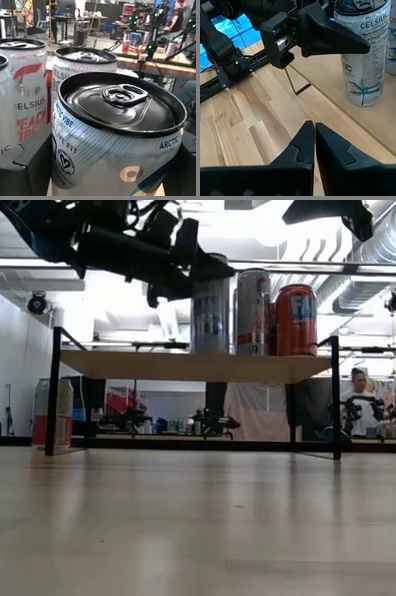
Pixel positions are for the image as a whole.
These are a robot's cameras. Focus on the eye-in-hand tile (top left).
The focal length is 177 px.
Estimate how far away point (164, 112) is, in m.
0.08
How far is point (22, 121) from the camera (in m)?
0.18
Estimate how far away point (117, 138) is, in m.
0.06
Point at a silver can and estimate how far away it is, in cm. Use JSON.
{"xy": [116, 135], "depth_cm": 6.1}
